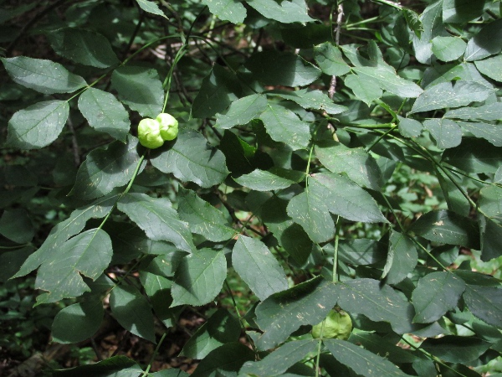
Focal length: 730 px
Prompt: Depth reading at the green leaf at (66,233)?
A: 47.7 centimetres
B: 22.3 centimetres
Response: A

Prompt: What's the camera's distance to the drooping leaf at (294,310)?
A: 75.7 centimetres
B: 46.3 centimetres
Response: B

Prompt: Give me the depth of the spot at pixel (405,240).
A: 50.6 centimetres
B: 24.0 centimetres
C: 11.4 centimetres
Response: A

